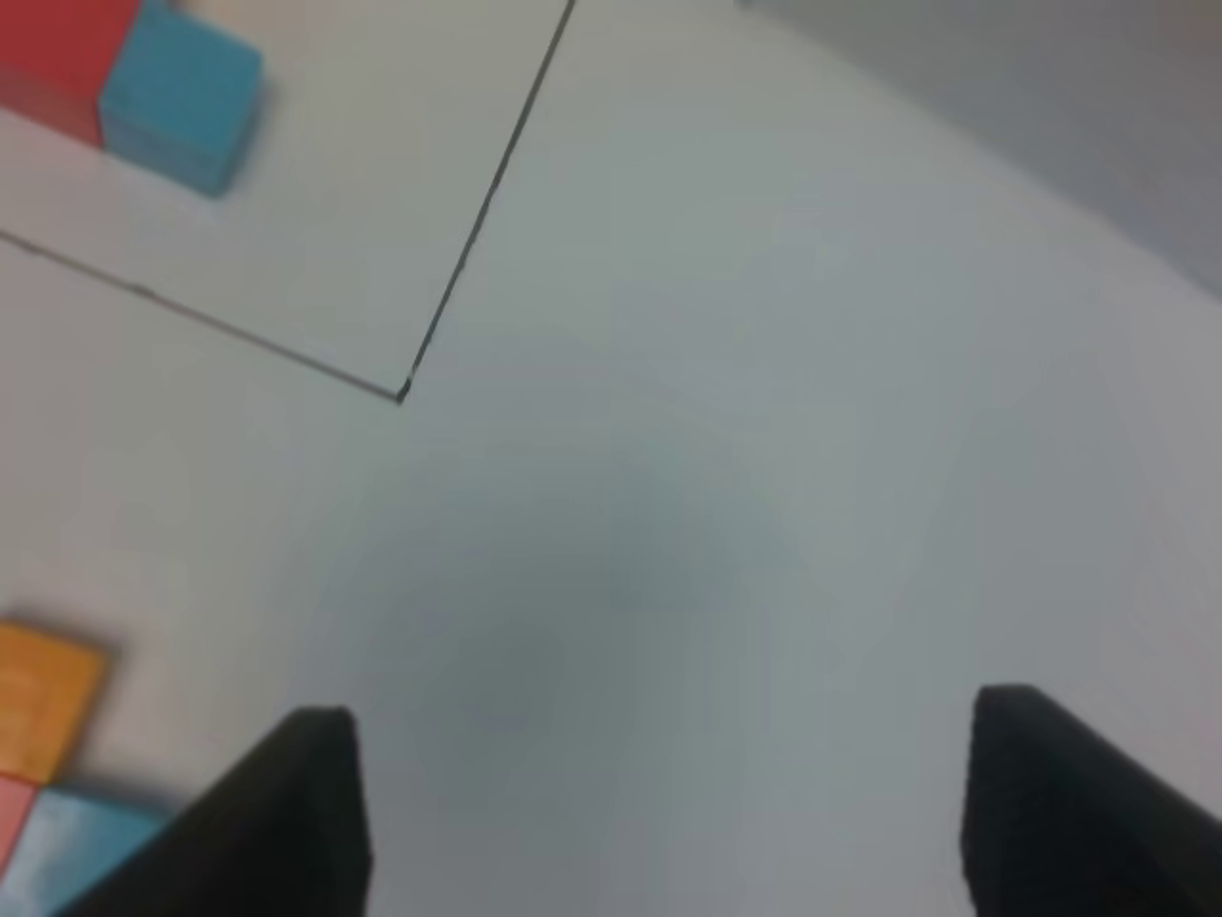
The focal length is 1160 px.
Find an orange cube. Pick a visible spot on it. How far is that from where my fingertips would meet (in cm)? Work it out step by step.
Where the fingertips would meet: at (639, 749), depth ≈ 12.0 cm
Orange cube: at (48, 673), depth ≈ 35.4 cm
Ahead = object depth − fingertip depth = 35.4 − 12.0 = 23.4 cm
Right of the fingertips ≈ -17.3 cm
Down from the fingertips ≈ 3.4 cm
Straight-line distance = √(ahead² + right² + down²) = √(23.4² + (-17.3)² + 3.4²) = 29.3 cm
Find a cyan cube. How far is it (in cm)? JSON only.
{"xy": [180, 96], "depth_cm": 39.9}
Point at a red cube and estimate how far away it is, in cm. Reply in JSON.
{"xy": [62, 46], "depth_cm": 38.8}
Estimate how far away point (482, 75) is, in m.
0.474
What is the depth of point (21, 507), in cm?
39.0
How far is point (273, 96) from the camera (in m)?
0.444
